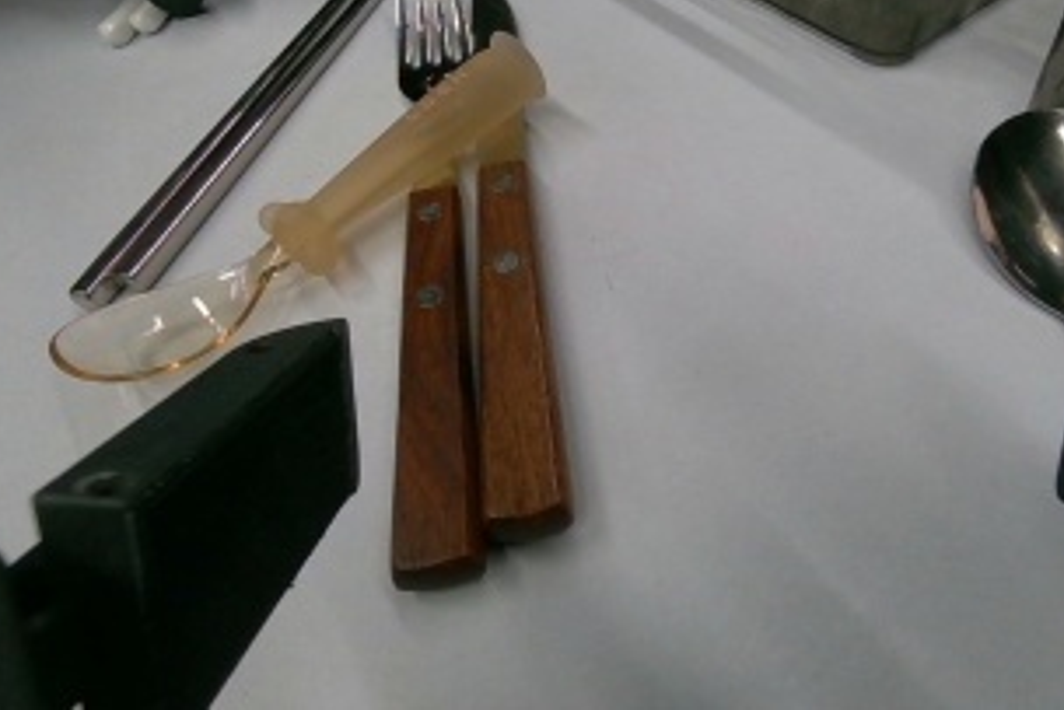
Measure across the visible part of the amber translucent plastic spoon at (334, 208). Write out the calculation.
Physical size ≈ 12.5 cm
Opposite edges: (84, 376), (541, 70)
Size in the image = √((541 - 84)² + (376 - 70)²) = 550 px
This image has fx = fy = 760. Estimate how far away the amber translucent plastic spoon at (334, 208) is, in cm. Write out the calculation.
Distance from the camera = focal length · physical size / size in the image = 760 · 12.5 / 550 = 17.3 cm
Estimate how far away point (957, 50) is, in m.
0.22
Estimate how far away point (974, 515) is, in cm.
13.7
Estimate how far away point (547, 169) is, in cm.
20.4
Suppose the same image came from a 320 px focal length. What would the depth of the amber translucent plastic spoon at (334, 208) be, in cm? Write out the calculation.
Distance from the camera = focal length · physical size / size in the image = 320 · 12.5 / 550 = 7.3 cm
